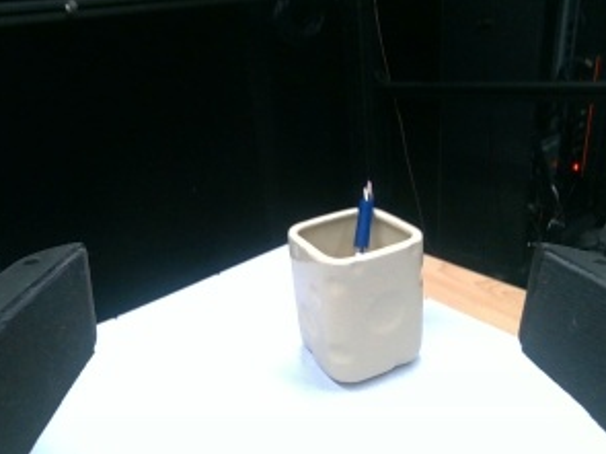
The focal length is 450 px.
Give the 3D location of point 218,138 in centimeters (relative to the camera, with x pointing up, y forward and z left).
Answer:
(24.1, 120.4, 23.1)

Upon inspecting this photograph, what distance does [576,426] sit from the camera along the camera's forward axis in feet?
0.987

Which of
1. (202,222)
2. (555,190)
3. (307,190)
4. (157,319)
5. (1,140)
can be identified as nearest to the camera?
(157,319)

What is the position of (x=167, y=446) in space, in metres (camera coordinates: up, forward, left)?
(-0.155, 0.304, 0.096)

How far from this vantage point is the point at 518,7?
1.274 meters

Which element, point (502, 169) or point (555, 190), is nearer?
point (502, 169)

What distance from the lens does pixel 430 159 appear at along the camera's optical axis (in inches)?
56.06

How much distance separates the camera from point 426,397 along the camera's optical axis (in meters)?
0.332

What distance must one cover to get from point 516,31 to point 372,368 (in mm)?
1273

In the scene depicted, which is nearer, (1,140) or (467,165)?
(1,140)

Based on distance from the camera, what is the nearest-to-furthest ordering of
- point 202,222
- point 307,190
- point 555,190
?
point 202,222 → point 307,190 → point 555,190

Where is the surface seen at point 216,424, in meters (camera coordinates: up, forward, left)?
(-0.145, 0.321, 0.063)

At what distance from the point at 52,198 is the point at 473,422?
0.980 metres

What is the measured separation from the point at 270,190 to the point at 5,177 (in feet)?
2.300

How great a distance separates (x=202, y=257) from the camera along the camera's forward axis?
125.7cm

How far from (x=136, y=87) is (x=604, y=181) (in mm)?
1794

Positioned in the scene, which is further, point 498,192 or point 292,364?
point 498,192

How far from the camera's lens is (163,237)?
3.832 feet

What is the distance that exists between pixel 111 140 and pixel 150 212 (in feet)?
0.679

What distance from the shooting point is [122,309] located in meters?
1.142

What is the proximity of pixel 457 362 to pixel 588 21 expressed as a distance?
5.968 ft

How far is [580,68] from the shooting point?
1.752m

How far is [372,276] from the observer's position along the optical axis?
1.012 ft
